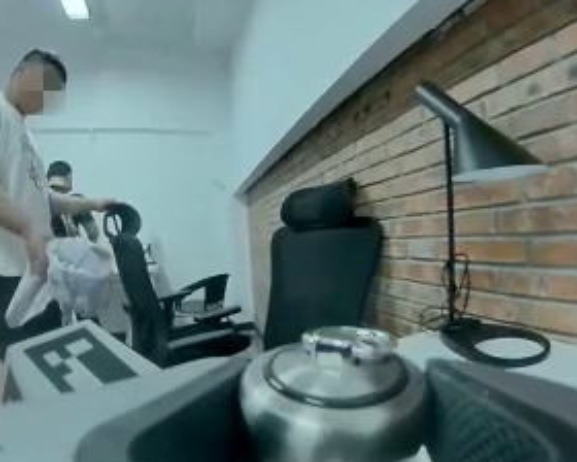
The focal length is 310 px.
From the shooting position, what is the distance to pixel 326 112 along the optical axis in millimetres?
1146

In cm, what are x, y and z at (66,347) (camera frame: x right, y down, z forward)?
(-12.8, 6.8, 16.0)

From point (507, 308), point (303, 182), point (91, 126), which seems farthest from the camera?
point (91, 126)

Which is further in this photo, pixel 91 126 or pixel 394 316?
pixel 91 126

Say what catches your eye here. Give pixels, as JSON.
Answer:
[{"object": "silver lid", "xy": [326, 415]}]

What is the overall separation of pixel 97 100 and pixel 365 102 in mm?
3082

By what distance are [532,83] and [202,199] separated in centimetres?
317.0

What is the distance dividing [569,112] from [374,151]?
617 mm

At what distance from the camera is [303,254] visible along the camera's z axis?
113.9 centimetres

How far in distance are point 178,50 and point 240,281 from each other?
2685 mm

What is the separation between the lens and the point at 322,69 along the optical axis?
3.160 feet

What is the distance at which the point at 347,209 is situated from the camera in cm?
98.2

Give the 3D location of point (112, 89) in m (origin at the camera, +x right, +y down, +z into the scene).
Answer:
(-1.891, -1.434, 2.925)

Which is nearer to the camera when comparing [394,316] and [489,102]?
[489,102]

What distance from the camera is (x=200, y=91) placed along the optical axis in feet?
10.741

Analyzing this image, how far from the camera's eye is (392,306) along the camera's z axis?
0.897 metres

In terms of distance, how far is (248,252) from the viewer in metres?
3.351

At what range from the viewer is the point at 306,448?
8.6 centimetres
